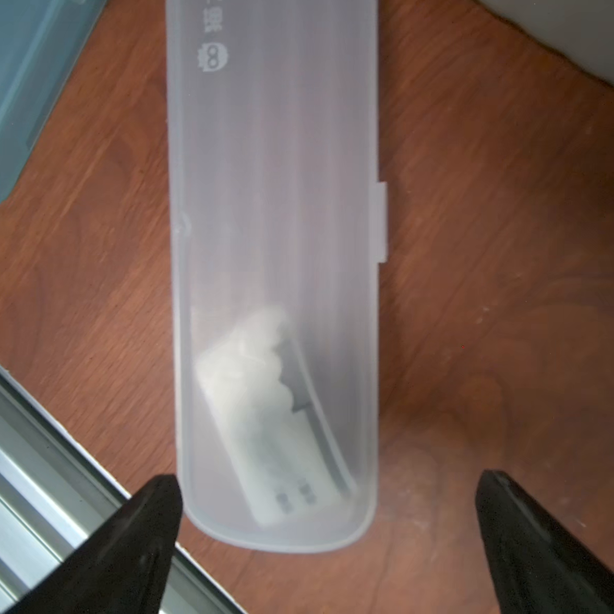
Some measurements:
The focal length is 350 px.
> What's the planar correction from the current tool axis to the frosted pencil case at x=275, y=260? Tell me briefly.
Move the gripper 0.9 in left and 1.7 in up.
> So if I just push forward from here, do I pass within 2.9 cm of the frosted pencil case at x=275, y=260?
no
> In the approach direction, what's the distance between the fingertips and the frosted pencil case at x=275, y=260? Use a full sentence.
The approach depth from the fingertips to the frosted pencil case at x=275, y=260 is about 2.2 in.
